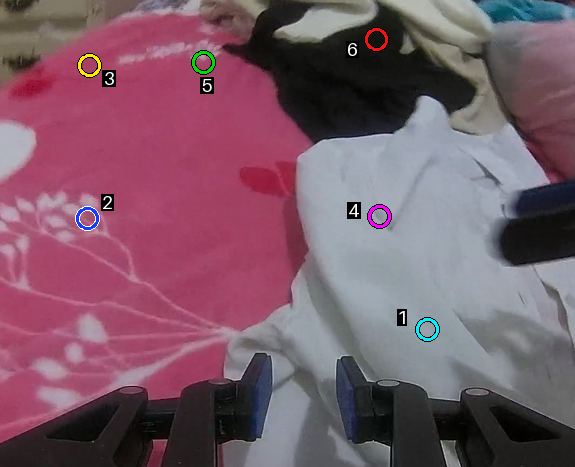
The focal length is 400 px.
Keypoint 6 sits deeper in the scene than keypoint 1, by 273 millimeters.
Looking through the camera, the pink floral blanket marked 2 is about 235 millimeters away.
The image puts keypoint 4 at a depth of 267 millimeters.
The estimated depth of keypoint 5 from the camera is 450 millimeters.
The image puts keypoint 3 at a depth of 402 millimeters.
